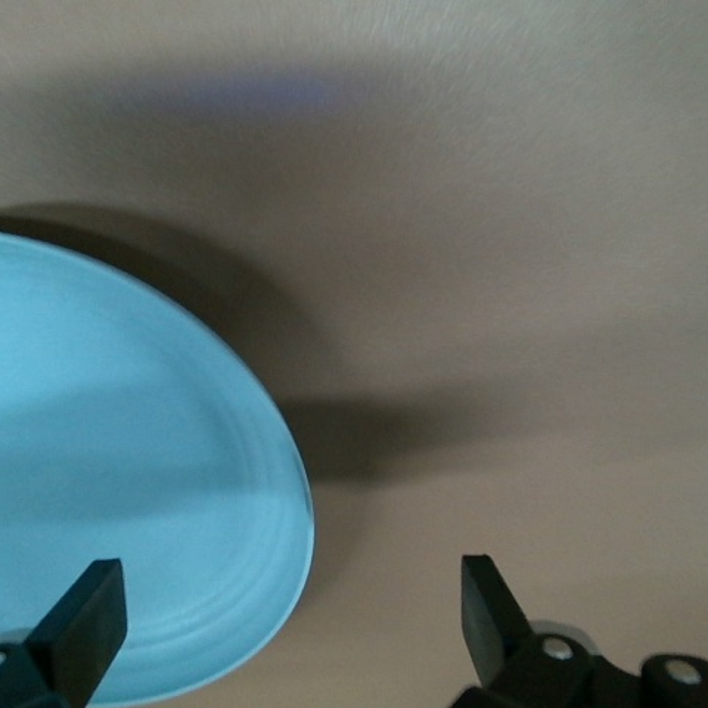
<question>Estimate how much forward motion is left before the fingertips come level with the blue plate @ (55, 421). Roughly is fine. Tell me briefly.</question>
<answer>Estimated 4 centimetres.</answer>
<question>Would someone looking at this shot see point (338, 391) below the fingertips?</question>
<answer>No.</answer>
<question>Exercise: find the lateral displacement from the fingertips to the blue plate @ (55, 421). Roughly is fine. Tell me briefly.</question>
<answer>9 centimetres to the left, roughly.</answer>
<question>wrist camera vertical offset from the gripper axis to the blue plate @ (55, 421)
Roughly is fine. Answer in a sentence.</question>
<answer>Nudge it 3 centimetres up.</answer>
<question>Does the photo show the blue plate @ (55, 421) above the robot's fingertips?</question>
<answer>Yes.</answer>
